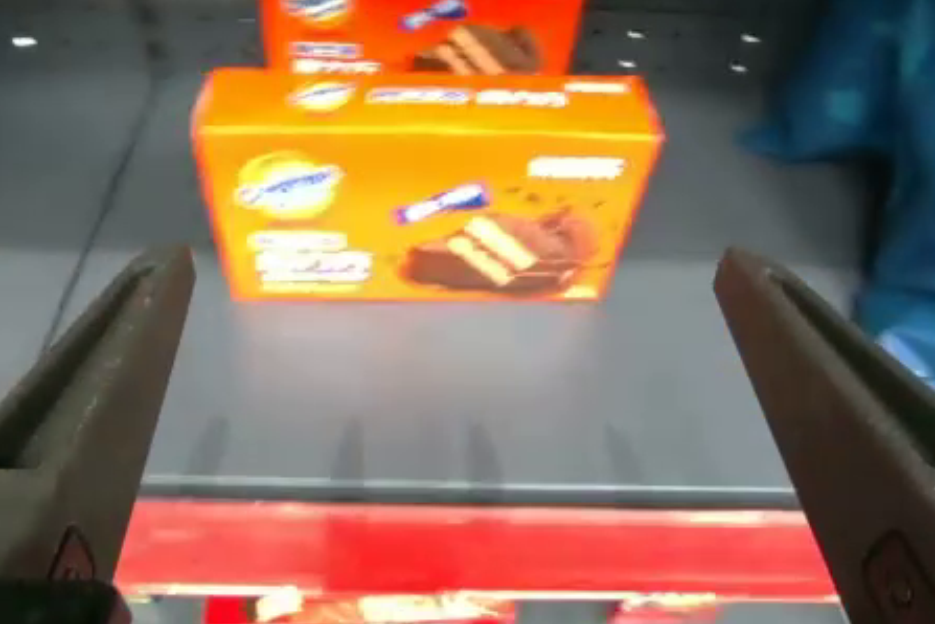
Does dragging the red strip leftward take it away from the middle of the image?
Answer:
Yes
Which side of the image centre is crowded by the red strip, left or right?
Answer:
Left
